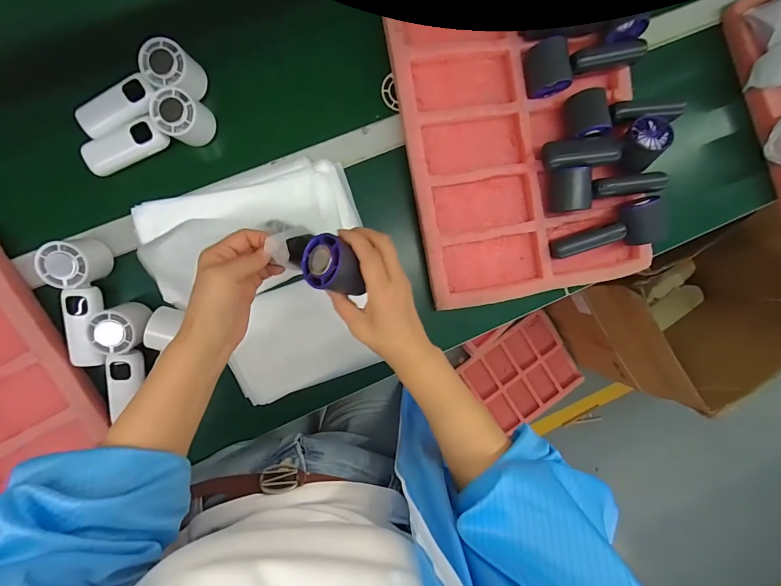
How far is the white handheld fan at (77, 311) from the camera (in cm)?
45.1
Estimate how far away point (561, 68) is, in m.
0.484
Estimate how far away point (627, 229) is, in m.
0.474
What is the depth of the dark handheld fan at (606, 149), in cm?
50.2
